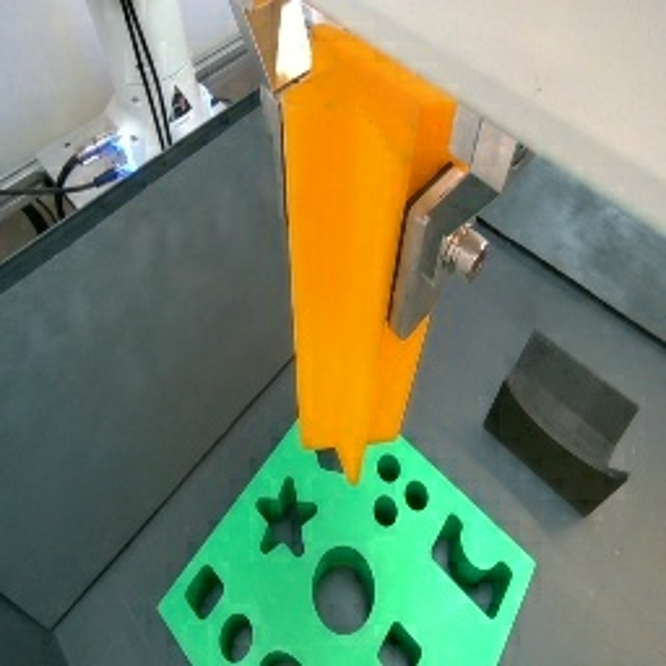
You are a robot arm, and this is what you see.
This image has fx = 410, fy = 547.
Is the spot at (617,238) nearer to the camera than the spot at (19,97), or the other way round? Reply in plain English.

Looks like the spot at (617,238).

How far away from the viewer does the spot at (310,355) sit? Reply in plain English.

I'd estimate 17.9 centimetres.

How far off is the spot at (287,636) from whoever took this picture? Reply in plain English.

Looks like 32.4 centimetres.

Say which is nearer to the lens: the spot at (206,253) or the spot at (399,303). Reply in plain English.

That's the spot at (399,303).

